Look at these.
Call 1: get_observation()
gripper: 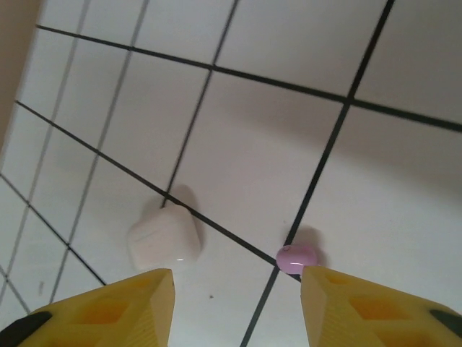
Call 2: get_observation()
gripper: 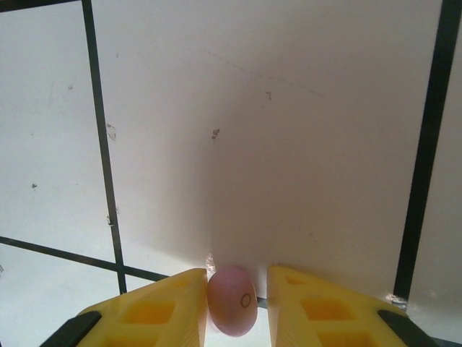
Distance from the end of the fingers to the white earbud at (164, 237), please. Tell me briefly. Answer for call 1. Distance is 0.108 m.
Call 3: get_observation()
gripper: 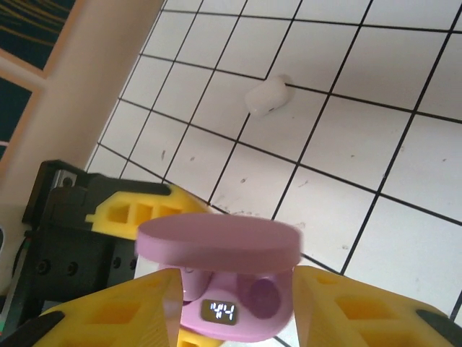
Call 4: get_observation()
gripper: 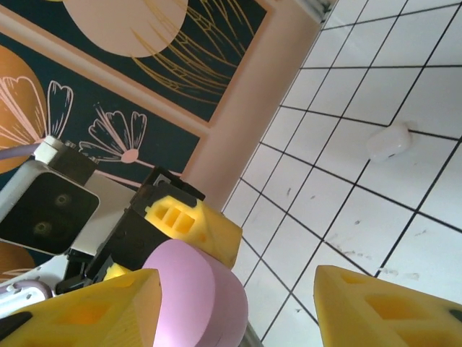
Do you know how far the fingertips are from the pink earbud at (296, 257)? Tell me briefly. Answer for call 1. I'd put it at 0.066 m.
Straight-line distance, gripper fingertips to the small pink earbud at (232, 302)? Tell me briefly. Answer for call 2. Close to 0.007 m.
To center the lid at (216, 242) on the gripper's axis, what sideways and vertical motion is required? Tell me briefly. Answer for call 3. That's 0.006 m left and 0.016 m up.
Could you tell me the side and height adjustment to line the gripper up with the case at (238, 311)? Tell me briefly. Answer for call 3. Move 0.001 m right and 0.015 m down to align with the case at (238, 311).
